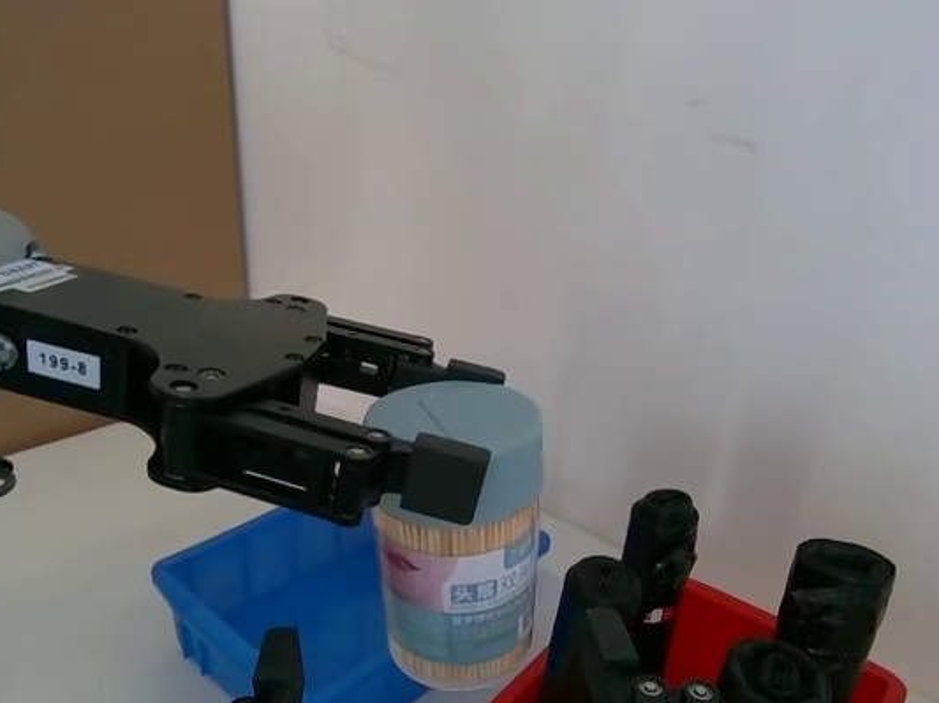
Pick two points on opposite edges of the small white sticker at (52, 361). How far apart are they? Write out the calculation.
True size ~ 2.0 cm
Opposite edges: (27, 355), (99, 373)
Size in the image = sqrt((99 - 27)**2 + (373 - 355)**2) = 74 px
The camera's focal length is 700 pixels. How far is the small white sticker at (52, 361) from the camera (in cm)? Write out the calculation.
Distance from the camera = focal length * true size / size in the image = 700 * 2.0 / 74 = 18.9 cm
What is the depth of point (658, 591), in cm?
40.6
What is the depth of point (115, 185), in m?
0.730
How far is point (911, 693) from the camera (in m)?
0.492
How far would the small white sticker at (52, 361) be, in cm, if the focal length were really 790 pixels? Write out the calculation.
Distance from the camera = focal length * true size / size in the image = 790 * 2.0 / 74 = 21.4 cm
